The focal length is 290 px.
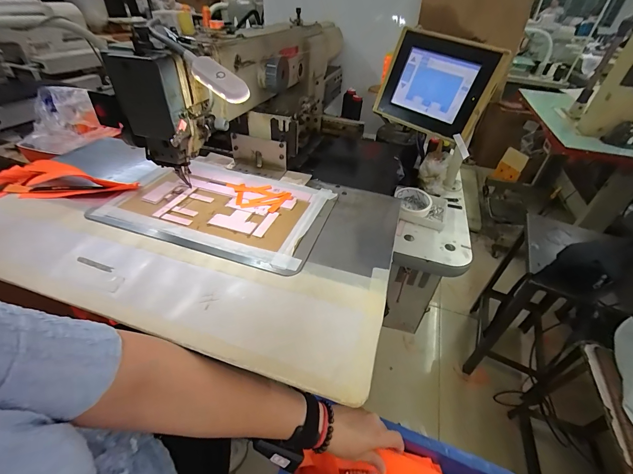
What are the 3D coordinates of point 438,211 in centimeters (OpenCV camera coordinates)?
(31.3, -6.6, 74.9)

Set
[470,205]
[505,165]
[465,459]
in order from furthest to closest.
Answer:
1. [505,165]
2. [470,205]
3. [465,459]

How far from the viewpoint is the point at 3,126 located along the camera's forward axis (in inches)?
36.08

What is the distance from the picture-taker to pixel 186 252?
433 mm

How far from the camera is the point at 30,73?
0.954 metres

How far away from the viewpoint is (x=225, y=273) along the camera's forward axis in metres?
0.406

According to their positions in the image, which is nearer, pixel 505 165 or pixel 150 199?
pixel 150 199

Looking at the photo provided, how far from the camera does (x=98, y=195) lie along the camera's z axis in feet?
1.694

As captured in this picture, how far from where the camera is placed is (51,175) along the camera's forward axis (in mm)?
526

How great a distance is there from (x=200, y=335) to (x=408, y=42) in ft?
1.790

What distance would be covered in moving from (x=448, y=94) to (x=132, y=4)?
121.1cm

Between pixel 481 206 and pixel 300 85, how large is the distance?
170.5 centimetres

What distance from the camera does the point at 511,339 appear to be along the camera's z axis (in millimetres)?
1297

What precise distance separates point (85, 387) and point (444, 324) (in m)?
1.420

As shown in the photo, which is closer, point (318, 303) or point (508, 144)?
point (318, 303)

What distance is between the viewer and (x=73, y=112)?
75.8 centimetres

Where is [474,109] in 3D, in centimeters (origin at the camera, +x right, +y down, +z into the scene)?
(24.8, -20.0, 45.8)

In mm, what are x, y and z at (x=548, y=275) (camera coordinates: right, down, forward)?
(631, 106, 793)

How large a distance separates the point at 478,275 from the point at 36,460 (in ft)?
5.593

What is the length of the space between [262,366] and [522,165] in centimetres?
248.6

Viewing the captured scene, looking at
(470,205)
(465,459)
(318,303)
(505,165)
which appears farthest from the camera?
(505,165)

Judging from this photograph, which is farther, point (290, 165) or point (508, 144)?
point (508, 144)

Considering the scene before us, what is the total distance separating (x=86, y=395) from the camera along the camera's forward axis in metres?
0.242
